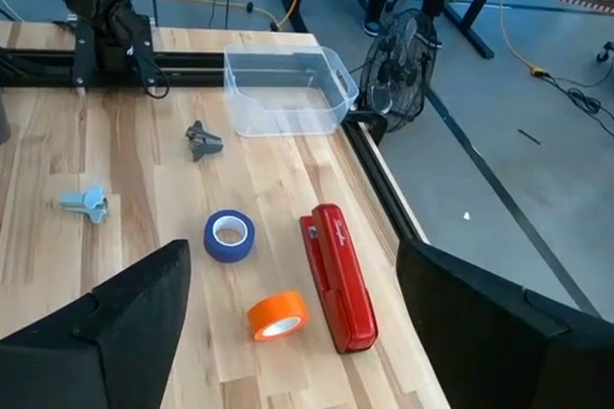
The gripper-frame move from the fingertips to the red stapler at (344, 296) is eight centimetres to the right, twenty-one centimetres down and twenty-seven centimetres forward.
